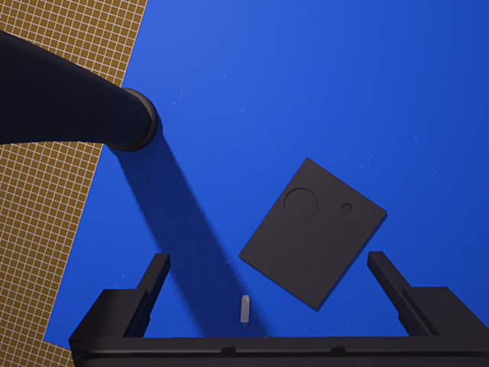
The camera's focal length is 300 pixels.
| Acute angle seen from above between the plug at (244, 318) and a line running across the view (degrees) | 87 deg |
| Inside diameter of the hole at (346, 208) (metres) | 0.015 m |
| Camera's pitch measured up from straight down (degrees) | 4 deg |
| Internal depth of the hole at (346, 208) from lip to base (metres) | 0.004 m |
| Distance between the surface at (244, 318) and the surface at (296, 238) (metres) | 0.140 m |
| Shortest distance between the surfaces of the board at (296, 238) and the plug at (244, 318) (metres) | 0.041 m |
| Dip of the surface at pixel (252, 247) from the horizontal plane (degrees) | 0 deg |
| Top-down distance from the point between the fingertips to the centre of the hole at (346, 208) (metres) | 0.119 m |
